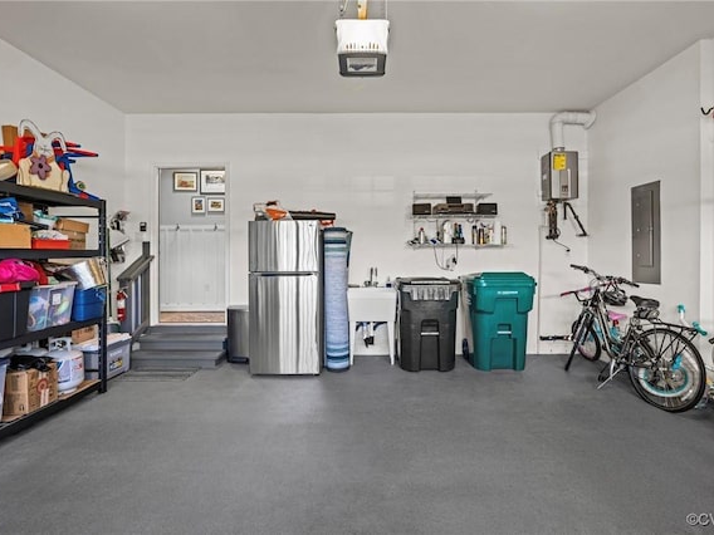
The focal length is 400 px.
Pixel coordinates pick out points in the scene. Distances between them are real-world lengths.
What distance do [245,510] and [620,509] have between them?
5.84 ft

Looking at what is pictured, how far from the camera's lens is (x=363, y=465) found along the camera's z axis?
2.30 m

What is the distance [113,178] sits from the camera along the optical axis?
15.7 feet

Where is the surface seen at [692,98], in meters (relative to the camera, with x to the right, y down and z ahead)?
(2.80, -1.41, 3.31)

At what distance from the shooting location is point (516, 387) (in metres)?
3.65

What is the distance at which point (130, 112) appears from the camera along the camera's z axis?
492 centimetres

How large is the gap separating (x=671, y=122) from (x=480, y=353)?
2744 millimetres

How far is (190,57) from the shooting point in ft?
11.6

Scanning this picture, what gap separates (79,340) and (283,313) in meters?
1.75

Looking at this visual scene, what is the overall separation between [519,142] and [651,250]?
1.94 metres

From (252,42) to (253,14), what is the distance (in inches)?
15.1

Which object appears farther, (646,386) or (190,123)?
(190,123)

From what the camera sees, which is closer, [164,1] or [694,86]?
[164,1]

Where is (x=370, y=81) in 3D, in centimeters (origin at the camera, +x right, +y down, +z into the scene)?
(13, -186, 399)

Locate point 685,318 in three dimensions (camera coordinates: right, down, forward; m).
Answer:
(2.81, 0.43, 3.37)

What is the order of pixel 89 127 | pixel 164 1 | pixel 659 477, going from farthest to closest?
pixel 89 127
pixel 164 1
pixel 659 477

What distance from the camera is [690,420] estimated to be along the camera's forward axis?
2865 mm

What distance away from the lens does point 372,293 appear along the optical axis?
4.39 metres

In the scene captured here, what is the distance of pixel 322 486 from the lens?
2.10 meters

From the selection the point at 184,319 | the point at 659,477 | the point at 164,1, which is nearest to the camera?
the point at 659,477

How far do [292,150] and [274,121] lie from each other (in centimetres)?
41

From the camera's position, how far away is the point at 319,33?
10.3 ft

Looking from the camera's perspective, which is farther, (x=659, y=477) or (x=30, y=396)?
(x=30, y=396)
